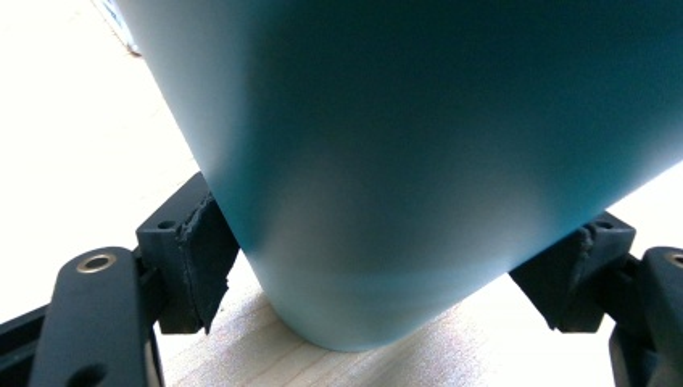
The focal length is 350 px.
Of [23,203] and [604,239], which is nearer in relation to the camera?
[604,239]

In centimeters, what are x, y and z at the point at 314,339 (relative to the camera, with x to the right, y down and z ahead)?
(-0.8, 4.3, 10.2)

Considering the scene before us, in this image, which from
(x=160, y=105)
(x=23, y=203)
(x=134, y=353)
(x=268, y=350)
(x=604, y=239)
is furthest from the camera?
(x=160, y=105)

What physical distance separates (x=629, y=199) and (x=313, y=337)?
6.03 inches

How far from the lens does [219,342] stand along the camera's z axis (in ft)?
0.344

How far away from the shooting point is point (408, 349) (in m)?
0.109

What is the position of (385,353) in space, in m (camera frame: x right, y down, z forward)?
(0.014, 0.049, 0.108)

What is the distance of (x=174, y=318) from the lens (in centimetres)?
7.6

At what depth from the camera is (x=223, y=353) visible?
103 mm

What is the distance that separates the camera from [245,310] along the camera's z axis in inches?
4.37

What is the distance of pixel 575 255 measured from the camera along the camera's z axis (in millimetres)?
73

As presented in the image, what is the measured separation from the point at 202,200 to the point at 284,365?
0.183 ft

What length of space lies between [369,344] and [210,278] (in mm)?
50

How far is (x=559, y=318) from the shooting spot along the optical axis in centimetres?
7.9

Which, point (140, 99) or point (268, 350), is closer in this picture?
point (268, 350)

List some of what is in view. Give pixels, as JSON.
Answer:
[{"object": "teal cup", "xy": [418, 162]}]

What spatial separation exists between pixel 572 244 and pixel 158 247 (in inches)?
3.37

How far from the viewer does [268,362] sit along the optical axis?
0.338 feet
